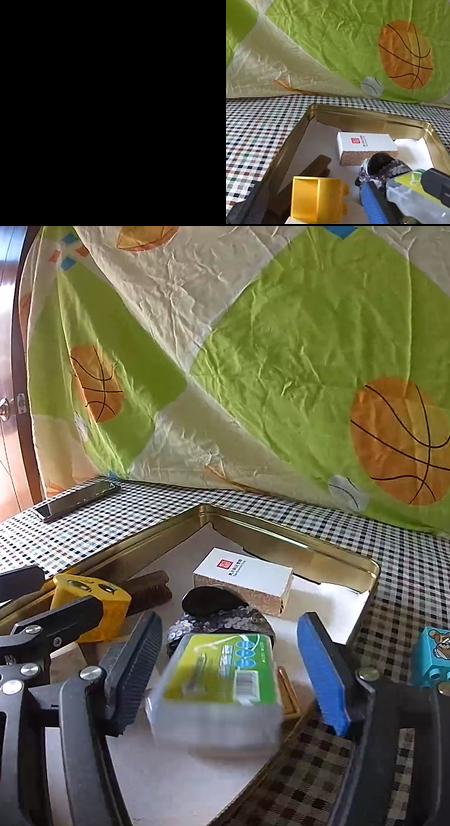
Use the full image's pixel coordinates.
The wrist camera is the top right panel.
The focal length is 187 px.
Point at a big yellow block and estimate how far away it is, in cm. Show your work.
Pixel: (318, 200)
Edges: (291, 199), (346, 202)
Size in pixels = √((346 − 291)² + (202 − 199)²) = 55 px
True size ≈ 4.0 cm
Depth = focal length × true size / size in pixels = 187 × 4.0 / 55 = 13.6 cm
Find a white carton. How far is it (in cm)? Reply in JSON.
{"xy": [365, 147], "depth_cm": 23.1}
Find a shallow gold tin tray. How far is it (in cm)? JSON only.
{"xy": [289, 139], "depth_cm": 22.0}
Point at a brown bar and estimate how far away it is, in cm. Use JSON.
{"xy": [316, 167], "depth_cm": 20.0}
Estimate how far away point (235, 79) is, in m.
0.386
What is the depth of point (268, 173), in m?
0.171
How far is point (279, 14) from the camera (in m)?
0.313
